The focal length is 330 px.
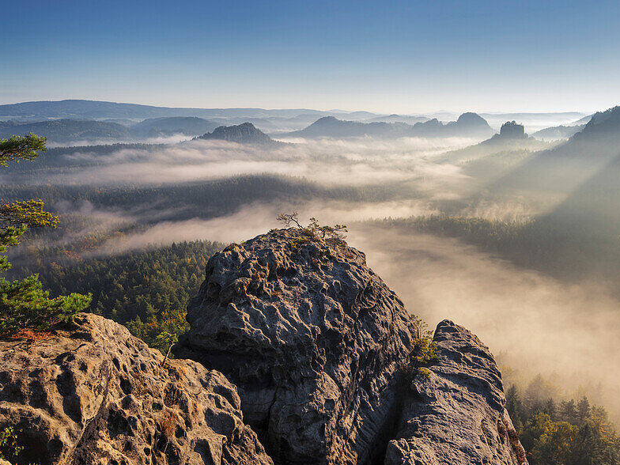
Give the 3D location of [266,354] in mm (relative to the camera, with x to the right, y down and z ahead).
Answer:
(-2919, 7861, 21099)

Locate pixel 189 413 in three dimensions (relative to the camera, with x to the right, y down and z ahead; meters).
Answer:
(-5.58, 8.32, 14.90)

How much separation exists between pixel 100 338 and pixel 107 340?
322 mm

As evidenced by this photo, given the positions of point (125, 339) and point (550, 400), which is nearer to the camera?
point (125, 339)

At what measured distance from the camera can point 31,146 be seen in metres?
13.7

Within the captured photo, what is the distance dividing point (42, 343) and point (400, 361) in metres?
27.1

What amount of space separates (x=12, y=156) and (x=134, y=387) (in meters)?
11.3

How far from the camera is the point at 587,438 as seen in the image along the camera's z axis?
55882mm

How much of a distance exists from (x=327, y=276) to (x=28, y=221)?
19.3 metres

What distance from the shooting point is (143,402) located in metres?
13.1

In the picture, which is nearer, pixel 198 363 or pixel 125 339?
pixel 125 339

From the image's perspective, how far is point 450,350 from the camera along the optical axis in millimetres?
33280

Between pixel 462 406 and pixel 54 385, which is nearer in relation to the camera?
pixel 54 385

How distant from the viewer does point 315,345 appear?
74.3 ft

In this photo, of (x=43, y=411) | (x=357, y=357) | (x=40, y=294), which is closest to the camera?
(x=43, y=411)

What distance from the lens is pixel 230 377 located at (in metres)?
20.9

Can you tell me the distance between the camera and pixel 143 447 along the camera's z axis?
12.0 metres

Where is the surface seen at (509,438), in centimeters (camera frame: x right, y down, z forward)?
(1708, 1785, 2986)

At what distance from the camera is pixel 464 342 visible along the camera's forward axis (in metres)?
35.2

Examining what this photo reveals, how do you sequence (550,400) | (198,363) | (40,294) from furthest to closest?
(550,400)
(198,363)
(40,294)

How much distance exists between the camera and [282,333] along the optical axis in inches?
852

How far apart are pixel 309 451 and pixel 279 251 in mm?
13045

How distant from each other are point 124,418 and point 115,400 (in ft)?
2.37
